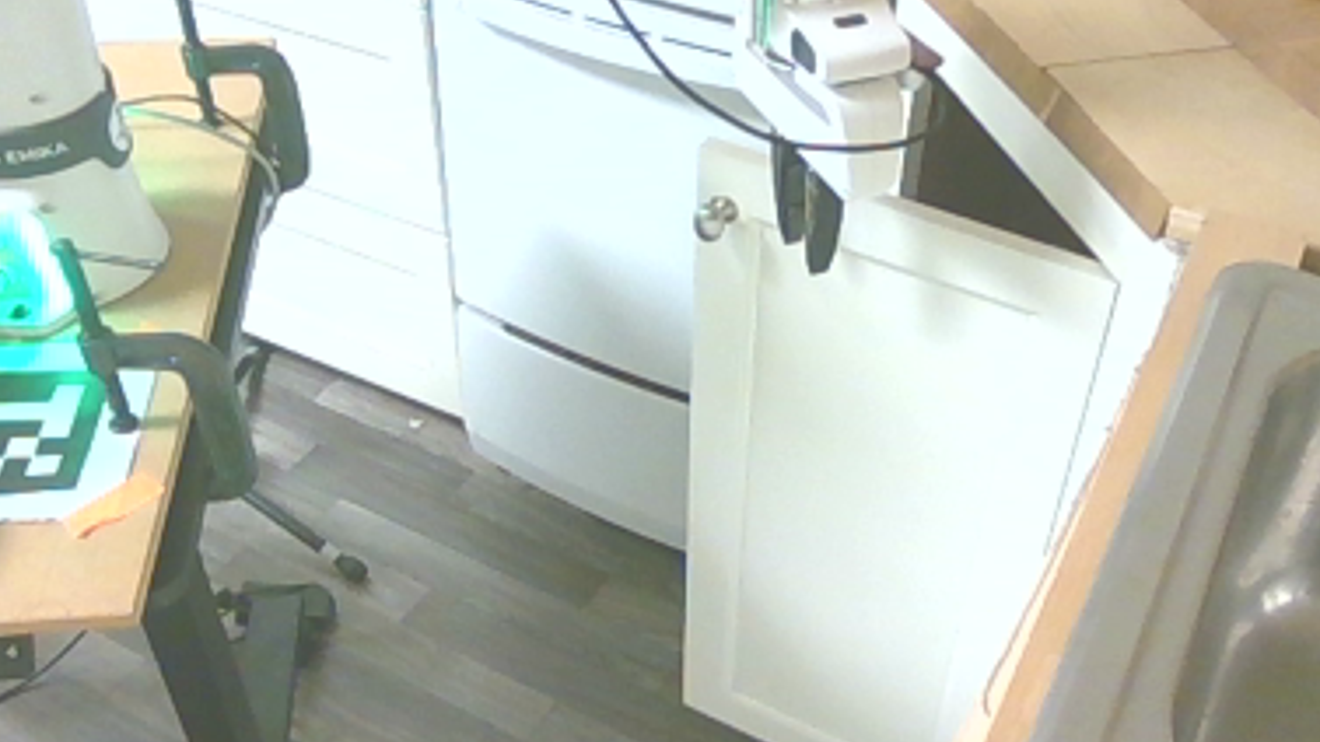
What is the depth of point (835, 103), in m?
0.858
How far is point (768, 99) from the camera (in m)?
0.978
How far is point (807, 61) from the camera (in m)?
0.865
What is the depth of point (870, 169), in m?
0.876
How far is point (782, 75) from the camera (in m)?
0.952
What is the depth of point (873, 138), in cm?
86.8
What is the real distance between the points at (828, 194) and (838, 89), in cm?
11.4
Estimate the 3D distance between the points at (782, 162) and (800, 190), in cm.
2.6
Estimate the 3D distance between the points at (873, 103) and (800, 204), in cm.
16.8
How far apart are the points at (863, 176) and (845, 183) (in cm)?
1.3
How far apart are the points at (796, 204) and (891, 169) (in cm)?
14.3
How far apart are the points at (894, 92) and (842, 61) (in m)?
0.044
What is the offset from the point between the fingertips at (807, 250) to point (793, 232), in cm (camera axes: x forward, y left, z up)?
0.7, 1.0, 1.3
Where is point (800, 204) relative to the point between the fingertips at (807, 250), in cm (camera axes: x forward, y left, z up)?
-0.3, 0.5, 3.3
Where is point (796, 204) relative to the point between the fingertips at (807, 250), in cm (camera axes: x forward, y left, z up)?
-0.5, 0.8, 3.3
